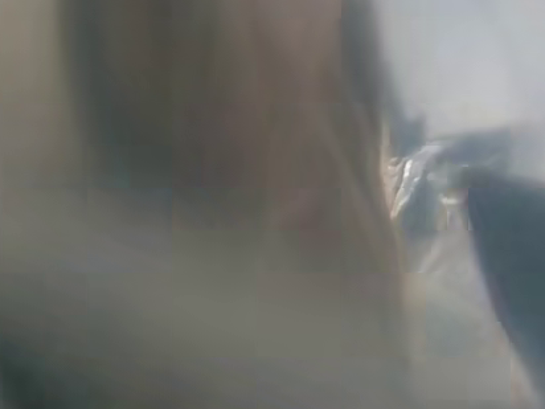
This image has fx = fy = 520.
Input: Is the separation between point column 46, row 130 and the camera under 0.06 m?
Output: No
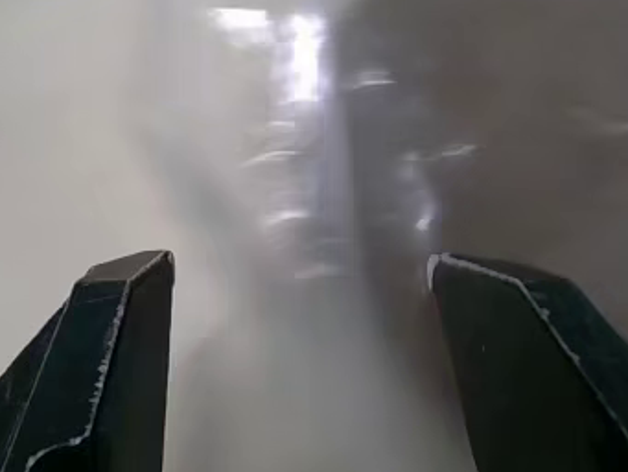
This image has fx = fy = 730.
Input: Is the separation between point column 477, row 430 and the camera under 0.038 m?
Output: No
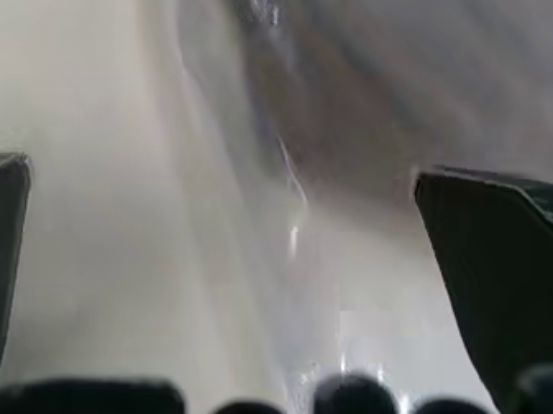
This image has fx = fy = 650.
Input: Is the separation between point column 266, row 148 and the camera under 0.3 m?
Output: Yes
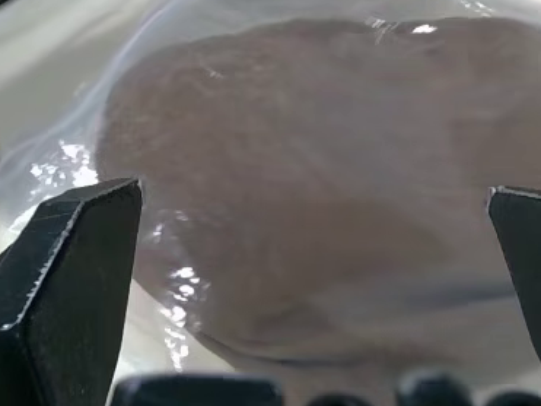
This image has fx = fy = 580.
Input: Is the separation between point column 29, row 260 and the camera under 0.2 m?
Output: Yes
